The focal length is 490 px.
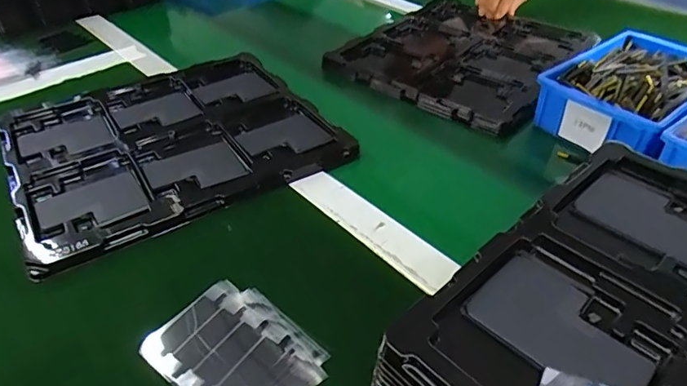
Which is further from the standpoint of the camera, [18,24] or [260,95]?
[18,24]

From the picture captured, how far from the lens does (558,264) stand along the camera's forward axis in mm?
313

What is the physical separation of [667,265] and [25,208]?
0.522 meters

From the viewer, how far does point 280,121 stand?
1.896 ft

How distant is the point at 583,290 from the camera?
298mm

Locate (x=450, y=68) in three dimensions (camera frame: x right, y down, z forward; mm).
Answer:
(152, -178, 696)

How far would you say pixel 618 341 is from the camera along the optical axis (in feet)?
0.887

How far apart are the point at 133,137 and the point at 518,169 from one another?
0.454m

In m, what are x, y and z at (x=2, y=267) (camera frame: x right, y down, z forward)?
(-0.283, 0.062, 0.401)

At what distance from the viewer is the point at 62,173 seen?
499mm

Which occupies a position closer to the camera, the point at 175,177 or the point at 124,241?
the point at 124,241

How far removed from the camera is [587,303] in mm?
290

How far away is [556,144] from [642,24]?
18.21 inches

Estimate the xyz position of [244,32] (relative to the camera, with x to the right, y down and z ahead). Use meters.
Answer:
(-0.256, -0.415, 1.249)

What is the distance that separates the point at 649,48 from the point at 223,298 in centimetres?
61.9

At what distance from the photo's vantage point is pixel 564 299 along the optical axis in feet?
0.959

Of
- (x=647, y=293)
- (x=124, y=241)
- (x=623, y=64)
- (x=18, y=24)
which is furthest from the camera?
(x=18, y=24)

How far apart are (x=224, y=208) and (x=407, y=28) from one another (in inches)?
20.22

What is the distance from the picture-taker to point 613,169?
1.289ft

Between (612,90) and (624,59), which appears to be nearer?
(612,90)

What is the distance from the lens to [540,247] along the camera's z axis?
0.322 meters

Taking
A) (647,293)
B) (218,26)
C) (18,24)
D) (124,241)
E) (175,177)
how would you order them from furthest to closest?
1. (218,26)
2. (18,24)
3. (175,177)
4. (124,241)
5. (647,293)

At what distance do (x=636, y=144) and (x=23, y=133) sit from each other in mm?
666
